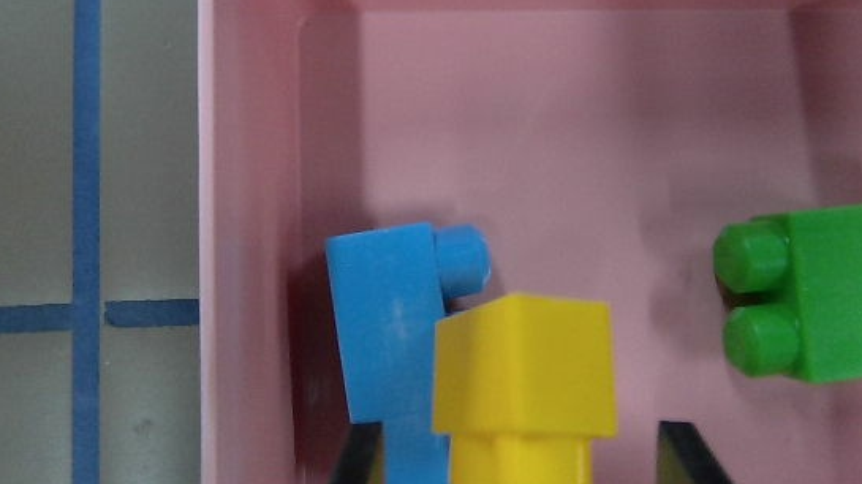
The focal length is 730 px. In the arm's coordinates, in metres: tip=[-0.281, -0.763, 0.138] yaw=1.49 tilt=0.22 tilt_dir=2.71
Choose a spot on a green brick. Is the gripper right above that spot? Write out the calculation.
Green brick: pixel (816, 320)
Going straight down, the gripper lands at: (522, 441)
Gap right in the image ≈ 0.124 m
Gap up in the image ≈ 0.019 m
Image right, in the arm's axes = (cos(yaw), sin(yaw)) = (cos(1.49), sin(1.49)) = (0.081, 0.997)
Image up, in the arm's axes = (-sin(yaw), cos(yaw)) = (-0.997, 0.081)
Move = gap right × image right + gap up × image up = 0.124 × (0.081, 0.997) + 0.019 × (-0.997, 0.081) = (-0.009, 0.125) m
New position = tip + move = (-0.281, -0.763) + (-0.009, 0.125) = (-0.290, -0.638) m
Length of the move = √((-0.009)² + 0.125²) = 0.125 m
Lined up (within 0.02 m)? 0.125 ≥ 0.02, so no
